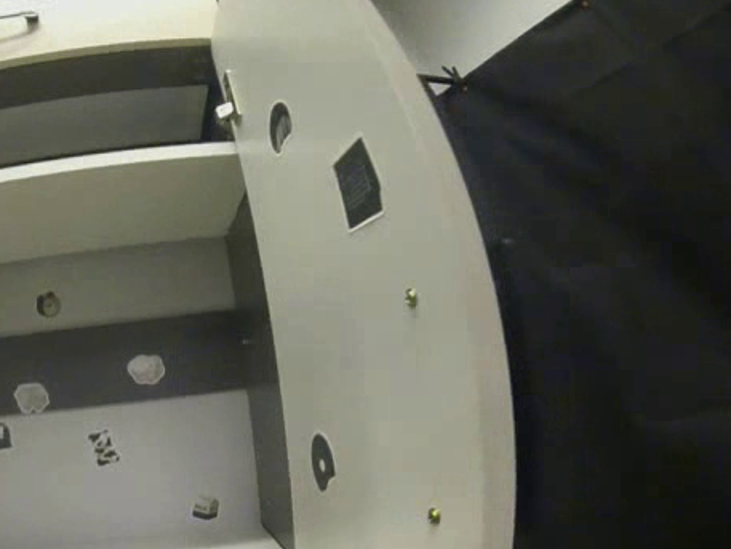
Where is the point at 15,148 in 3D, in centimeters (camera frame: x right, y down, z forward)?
(-43.5, -21.7, 55.0)

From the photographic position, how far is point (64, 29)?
42.3cm

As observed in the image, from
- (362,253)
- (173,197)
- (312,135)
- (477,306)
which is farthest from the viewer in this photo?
(173,197)

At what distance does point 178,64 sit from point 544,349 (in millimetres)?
928

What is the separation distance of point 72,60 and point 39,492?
62.4 centimetres

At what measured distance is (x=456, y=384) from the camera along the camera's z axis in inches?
6.96

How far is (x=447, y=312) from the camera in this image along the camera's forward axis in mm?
182

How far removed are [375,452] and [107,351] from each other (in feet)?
1.709

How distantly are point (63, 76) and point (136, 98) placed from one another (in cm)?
10.9

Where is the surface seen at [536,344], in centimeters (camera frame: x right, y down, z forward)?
(39.1, 14.9, 109.6)

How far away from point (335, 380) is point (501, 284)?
37.24 inches

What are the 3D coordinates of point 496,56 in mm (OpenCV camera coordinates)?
(397, -619, 1187)

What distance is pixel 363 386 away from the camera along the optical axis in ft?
0.817

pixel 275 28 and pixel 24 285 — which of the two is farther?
pixel 24 285

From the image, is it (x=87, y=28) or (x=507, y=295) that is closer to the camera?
(x=87, y=28)

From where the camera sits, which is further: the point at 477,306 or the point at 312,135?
the point at 312,135

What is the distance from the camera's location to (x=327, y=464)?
29.8 cm

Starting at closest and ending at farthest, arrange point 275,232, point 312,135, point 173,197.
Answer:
1. point 312,135
2. point 275,232
3. point 173,197

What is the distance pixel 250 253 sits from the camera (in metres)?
0.546

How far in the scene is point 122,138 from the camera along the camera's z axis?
632 millimetres

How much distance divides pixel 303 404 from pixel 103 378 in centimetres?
40.7

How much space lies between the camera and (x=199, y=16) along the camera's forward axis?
488mm

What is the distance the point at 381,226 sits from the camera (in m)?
0.222
